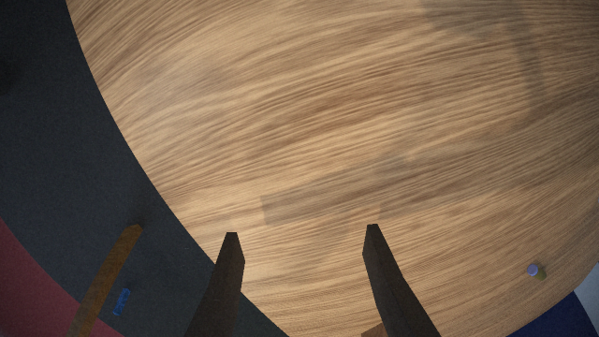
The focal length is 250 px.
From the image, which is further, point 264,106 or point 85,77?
point 85,77

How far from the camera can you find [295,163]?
10.9 centimetres

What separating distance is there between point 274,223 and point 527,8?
0.578ft

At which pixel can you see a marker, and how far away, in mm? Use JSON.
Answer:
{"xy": [536, 271], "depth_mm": 168}

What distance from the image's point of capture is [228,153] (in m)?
0.106

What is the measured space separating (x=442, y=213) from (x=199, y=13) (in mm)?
158

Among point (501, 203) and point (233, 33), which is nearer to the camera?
point (233, 33)

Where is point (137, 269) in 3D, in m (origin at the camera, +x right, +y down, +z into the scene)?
(-1.351, 0.837, 1.629)

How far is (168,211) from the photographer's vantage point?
1285 mm

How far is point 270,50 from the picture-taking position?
0.084 meters

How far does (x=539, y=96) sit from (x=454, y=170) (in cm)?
7.3

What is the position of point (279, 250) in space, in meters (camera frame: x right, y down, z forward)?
(-0.012, 0.048, 0.139)

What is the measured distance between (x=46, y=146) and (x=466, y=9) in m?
2.031

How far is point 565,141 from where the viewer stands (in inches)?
4.00

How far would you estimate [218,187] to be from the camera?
0.380 ft

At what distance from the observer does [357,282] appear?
0.159m

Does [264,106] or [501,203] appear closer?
[264,106]

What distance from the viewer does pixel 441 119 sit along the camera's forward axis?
0.322 ft
